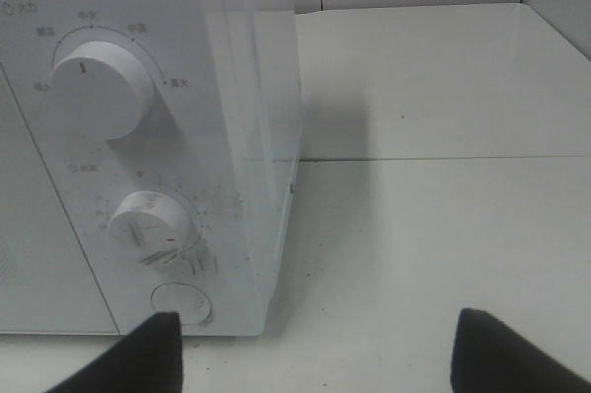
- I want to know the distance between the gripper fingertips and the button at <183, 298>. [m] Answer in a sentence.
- The button at <183, 298> is located 0.188 m from the end effector's fingertips.
